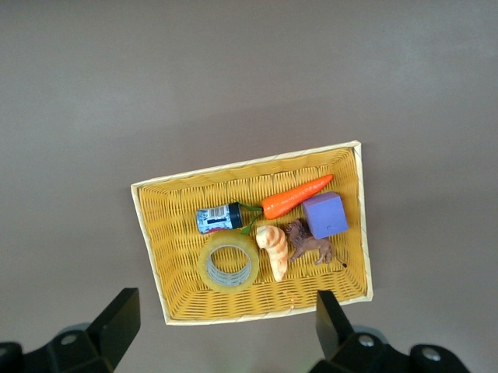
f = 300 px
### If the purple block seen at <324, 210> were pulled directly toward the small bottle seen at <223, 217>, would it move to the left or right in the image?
left

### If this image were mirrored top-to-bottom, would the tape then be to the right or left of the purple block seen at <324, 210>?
left

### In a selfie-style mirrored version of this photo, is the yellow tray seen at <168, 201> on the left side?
no

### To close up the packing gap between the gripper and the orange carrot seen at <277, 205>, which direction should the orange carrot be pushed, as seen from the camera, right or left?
left

